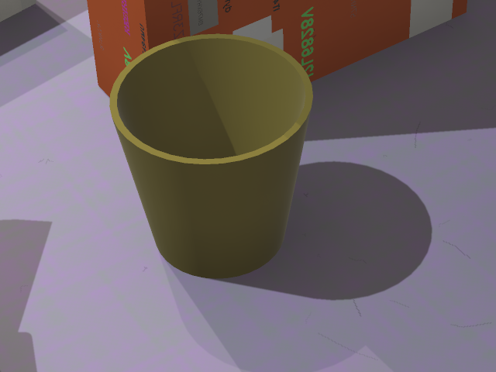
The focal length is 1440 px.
Q: I need the width of the cup. Report lengths in centimetres. Round it. Say it as you would aloud.
A: Eight centimetres
